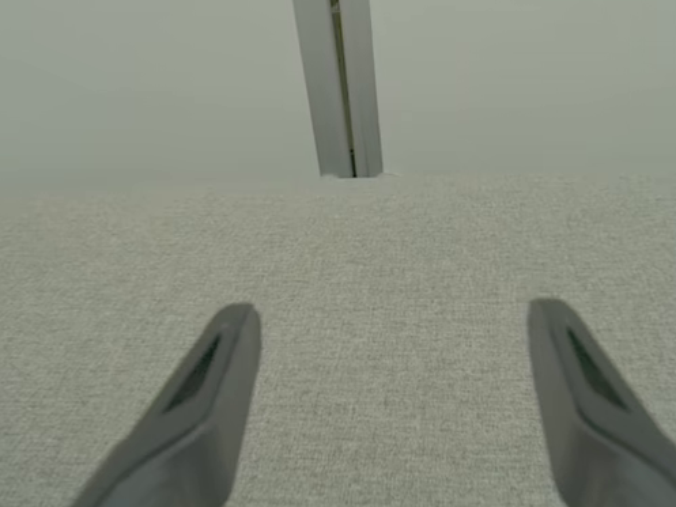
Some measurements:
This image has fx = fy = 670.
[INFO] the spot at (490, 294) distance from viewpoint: 313 millimeters
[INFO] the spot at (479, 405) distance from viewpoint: 252 millimeters
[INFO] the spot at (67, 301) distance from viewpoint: 346 millimeters
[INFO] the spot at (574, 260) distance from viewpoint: 332 millimeters
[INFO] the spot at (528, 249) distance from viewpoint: 344 millimeters
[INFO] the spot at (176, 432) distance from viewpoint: 81 millimeters
